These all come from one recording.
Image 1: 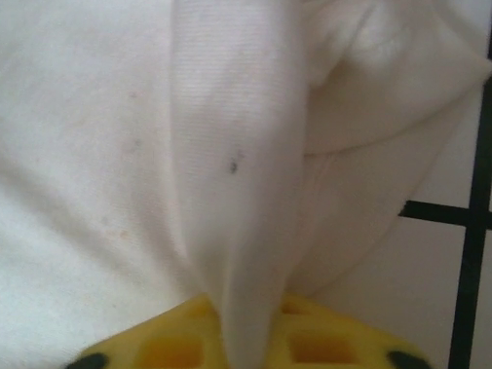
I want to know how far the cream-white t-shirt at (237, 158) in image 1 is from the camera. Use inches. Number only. 3.1
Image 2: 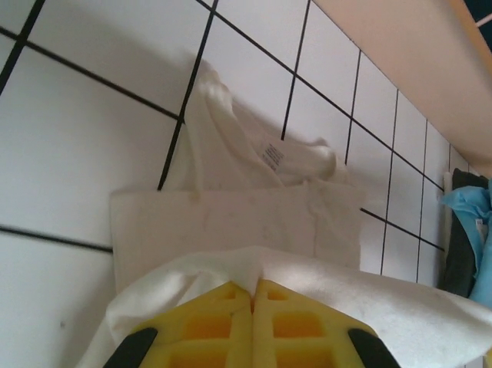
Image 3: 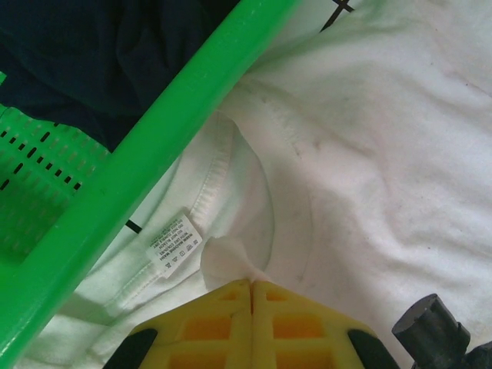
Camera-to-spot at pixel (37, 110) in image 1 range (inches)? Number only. 4.8
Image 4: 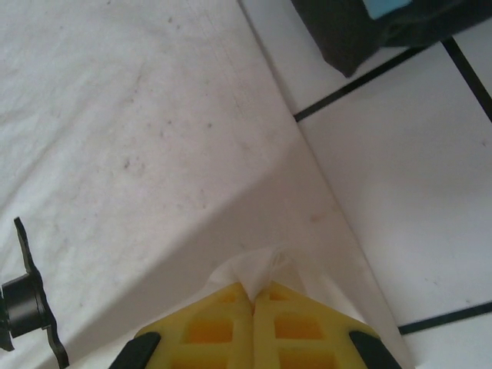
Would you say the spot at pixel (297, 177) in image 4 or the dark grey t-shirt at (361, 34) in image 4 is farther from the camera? spot at pixel (297, 177) in image 4
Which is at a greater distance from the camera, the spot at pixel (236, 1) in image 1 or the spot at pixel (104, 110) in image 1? spot at pixel (104, 110) in image 1
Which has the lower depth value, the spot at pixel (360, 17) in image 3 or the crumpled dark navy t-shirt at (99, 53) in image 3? crumpled dark navy t-shirt at (99, 53) in image 3
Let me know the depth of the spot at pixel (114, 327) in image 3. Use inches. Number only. 6.8
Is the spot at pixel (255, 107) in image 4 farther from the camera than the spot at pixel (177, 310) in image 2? Yep
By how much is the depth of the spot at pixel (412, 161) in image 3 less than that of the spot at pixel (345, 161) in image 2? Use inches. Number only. 5.8
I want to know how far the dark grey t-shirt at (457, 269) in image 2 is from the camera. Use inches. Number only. 17.8
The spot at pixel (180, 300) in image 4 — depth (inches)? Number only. 6.6
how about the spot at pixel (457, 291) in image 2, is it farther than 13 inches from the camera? Yep
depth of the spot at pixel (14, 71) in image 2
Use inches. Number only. 6.4
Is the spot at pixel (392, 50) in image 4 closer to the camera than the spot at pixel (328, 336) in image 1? Nope
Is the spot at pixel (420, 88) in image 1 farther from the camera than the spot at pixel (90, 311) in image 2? Nope
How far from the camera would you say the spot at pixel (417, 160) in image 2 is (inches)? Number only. 18.0
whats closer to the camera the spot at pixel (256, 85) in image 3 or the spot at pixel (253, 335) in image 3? spot at pixel (253, 335) in image 3
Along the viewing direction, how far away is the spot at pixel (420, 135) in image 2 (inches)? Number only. 18.6
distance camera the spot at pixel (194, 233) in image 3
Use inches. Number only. 7.1
